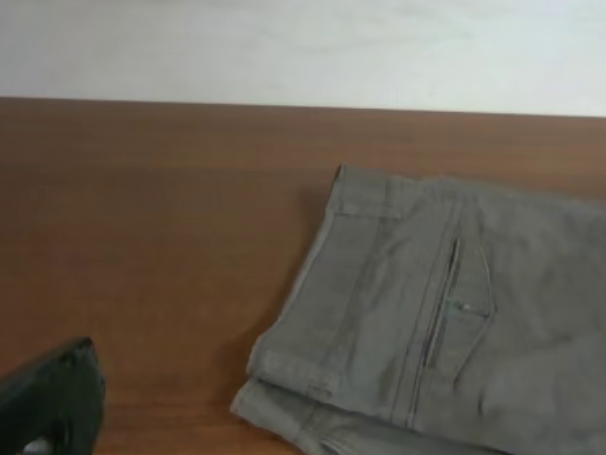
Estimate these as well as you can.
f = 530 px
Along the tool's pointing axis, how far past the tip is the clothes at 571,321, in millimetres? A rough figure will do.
200
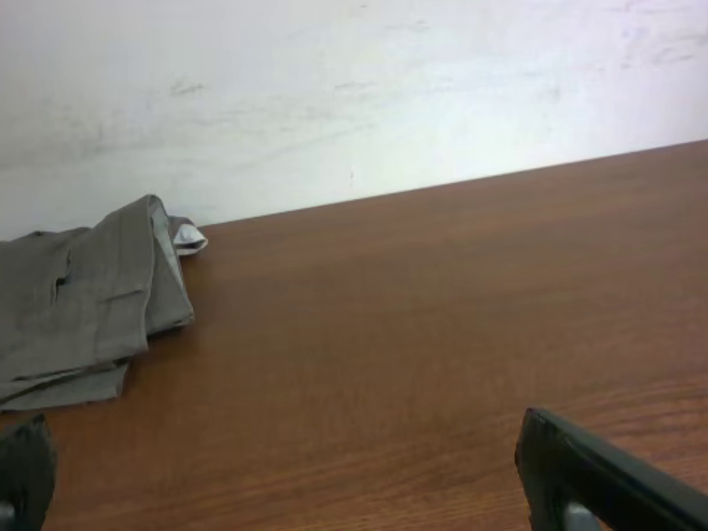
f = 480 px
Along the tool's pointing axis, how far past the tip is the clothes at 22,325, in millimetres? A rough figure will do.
276
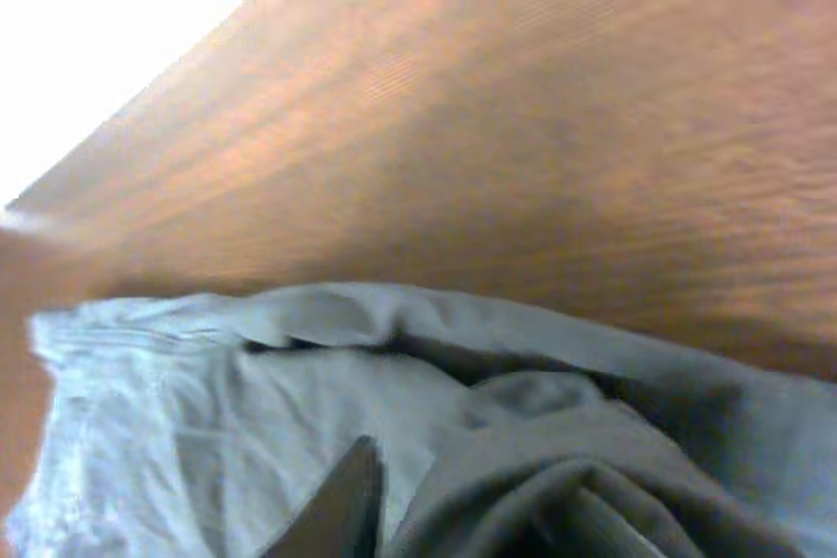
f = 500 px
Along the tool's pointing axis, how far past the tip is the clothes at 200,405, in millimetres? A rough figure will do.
135
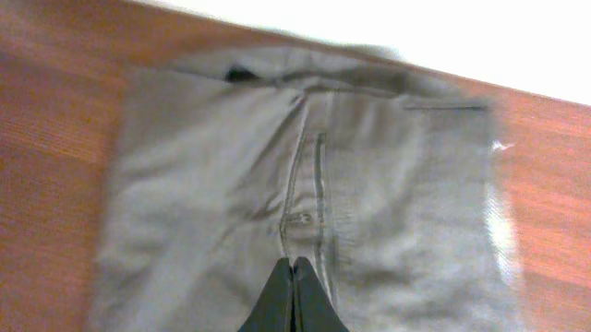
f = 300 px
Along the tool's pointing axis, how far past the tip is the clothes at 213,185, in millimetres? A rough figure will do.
133
